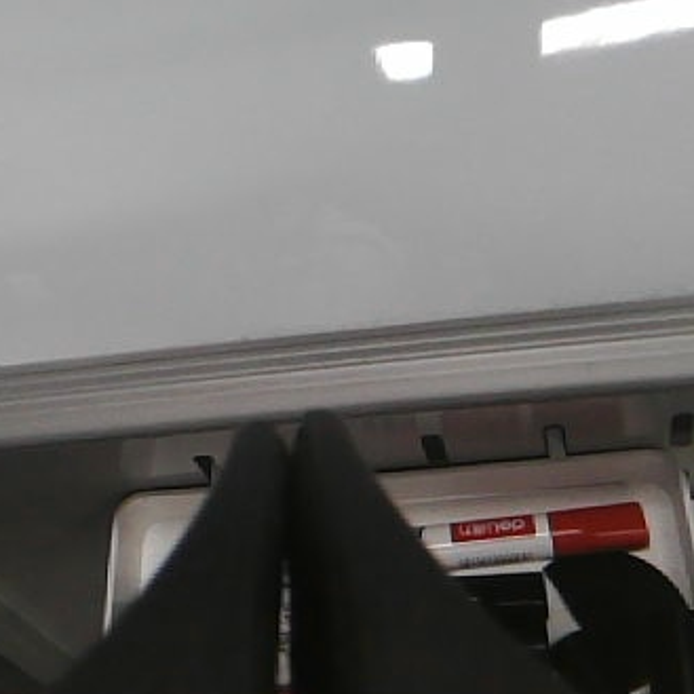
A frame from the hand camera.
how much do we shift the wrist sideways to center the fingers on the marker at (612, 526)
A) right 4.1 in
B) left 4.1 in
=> A)
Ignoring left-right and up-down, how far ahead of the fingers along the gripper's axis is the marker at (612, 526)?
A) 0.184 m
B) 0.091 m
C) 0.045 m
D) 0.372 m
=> A)
